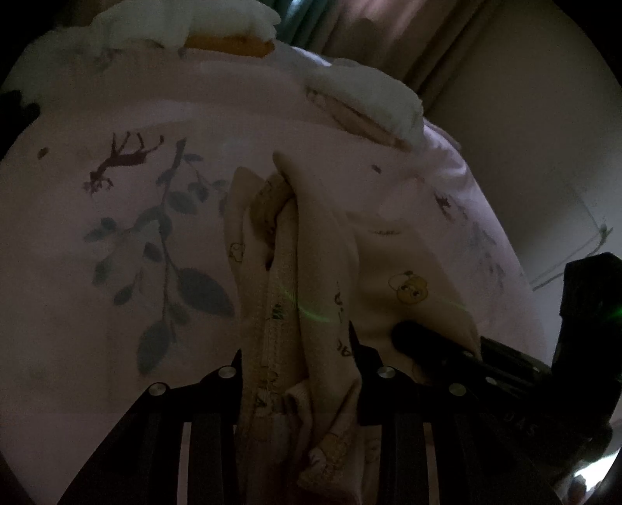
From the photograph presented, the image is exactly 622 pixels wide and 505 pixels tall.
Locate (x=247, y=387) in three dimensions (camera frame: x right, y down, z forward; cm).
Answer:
(-2.2, 4.5, 7.8)

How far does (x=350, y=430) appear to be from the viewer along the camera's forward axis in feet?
0.238

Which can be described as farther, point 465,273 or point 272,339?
point 465,273

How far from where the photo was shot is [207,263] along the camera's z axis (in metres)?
0.189

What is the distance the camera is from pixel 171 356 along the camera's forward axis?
0.139 metres

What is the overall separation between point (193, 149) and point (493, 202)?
1.203m

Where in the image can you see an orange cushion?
[229, 43]

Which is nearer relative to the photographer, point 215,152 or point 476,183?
point 215,152

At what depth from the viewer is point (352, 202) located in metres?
0.314

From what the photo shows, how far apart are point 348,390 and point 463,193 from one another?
0.668m

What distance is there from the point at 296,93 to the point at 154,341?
0.489 metres

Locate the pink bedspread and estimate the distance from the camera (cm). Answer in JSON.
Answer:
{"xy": [117, 233], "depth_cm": 16.4}

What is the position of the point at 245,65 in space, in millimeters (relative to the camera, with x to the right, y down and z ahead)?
(-133, -423, 364)

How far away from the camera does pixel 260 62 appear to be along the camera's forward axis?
391 mm

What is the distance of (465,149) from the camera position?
36.48 inches

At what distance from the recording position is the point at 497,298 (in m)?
0.357

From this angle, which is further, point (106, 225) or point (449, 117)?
point (449, 117)

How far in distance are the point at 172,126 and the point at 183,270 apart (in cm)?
24.5

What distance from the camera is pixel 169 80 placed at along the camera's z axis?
299mm
